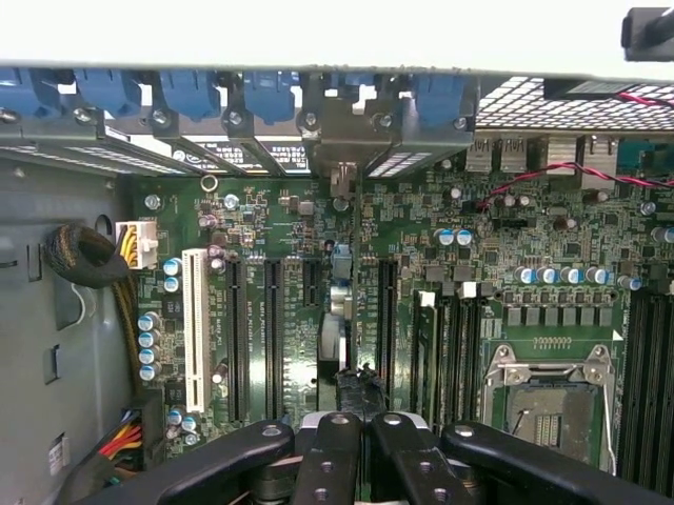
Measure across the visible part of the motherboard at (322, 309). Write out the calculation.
Actual size ≈ 27.4 cm
Endpoints: (138, 303), (629, 320)
Size in pixels = √((629 − 138)² + (320 − 303)²) = 491 px
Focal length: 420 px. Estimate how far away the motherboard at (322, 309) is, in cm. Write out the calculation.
Distance = focal length × actual size ÷ size in pixels = 420 × 27.4 ÷ 491 = 23.4 cm
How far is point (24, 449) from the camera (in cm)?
15.2
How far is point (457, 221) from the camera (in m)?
0.225
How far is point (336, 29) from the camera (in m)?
0.071
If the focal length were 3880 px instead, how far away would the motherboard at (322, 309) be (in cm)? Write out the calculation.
Distance = focal length × actual size ÷ size in pixels = 3880 × 27.4 ÷ 491 = 216.5 cm
